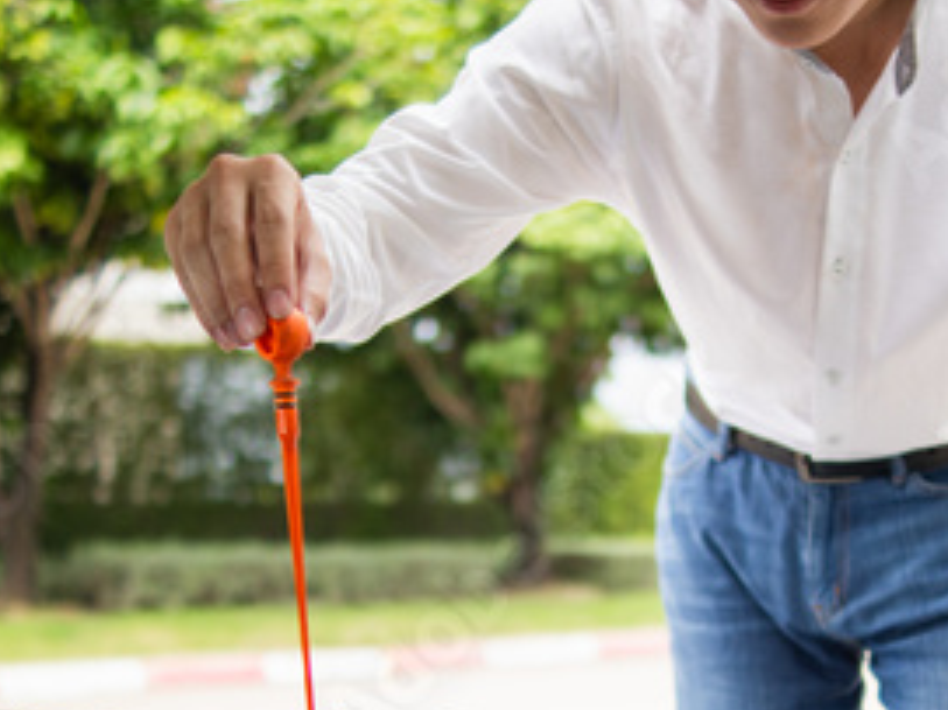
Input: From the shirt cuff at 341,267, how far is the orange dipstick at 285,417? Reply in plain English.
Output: The vector from the shirt cuff at 341,267 to the orange dipstick at 285,417 has a length of 0.17 m.
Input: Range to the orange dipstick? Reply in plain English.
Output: Along the camera's viewing axis, the orange dipstick is 1.61 m out.
